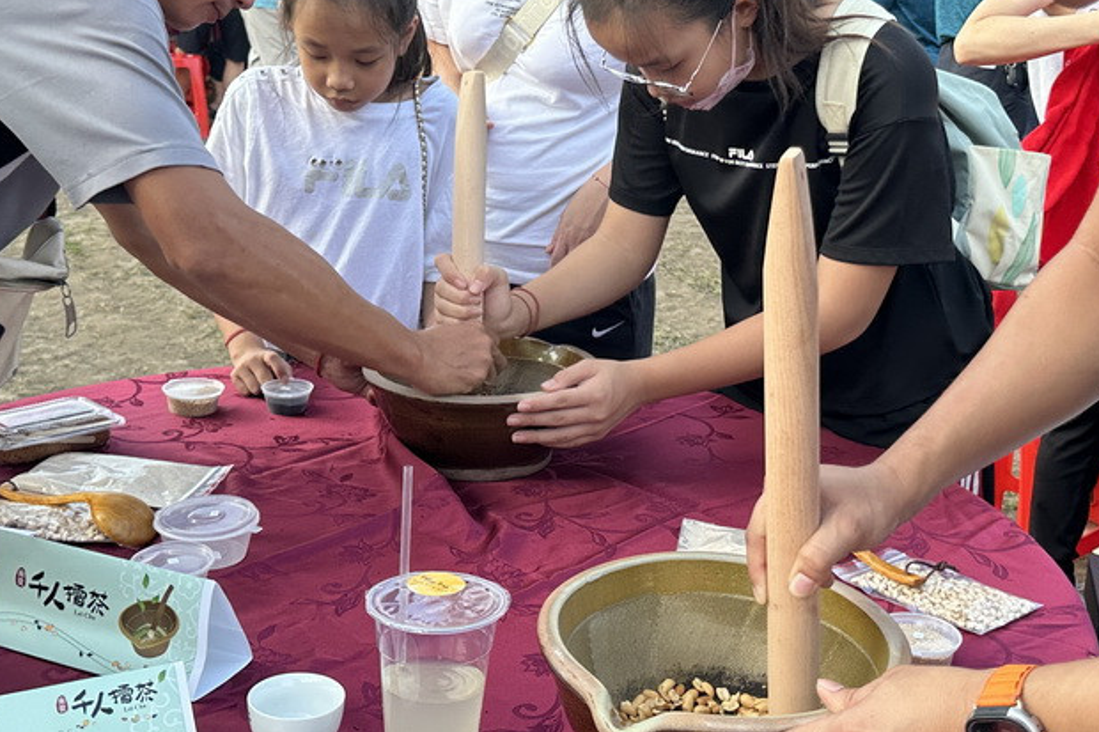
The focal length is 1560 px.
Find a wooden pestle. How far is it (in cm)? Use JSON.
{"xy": [791, 431], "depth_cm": 91.2}
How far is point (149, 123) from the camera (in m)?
1.32
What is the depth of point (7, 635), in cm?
103.6
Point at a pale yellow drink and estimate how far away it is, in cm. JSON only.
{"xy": [433, 676], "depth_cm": 90.5}
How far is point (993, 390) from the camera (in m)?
1.05
